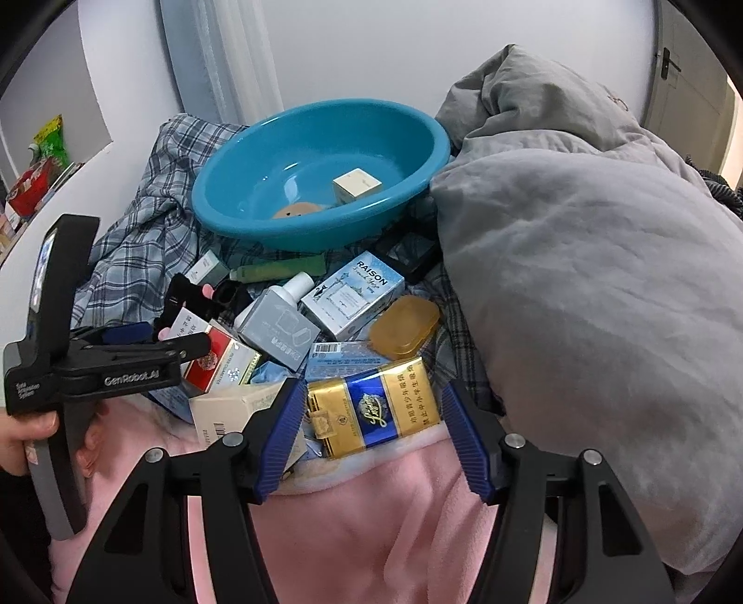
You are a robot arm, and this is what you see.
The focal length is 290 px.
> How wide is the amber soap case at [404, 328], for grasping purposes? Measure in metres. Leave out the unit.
0.064
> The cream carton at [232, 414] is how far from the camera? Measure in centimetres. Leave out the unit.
15.1
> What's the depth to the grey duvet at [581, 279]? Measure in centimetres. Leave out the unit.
10.1
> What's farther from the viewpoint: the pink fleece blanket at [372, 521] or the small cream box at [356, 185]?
small cream box
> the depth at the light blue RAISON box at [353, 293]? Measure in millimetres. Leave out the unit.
266
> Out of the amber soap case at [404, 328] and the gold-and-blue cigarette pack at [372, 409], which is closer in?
gold-and-blue cigarette pack
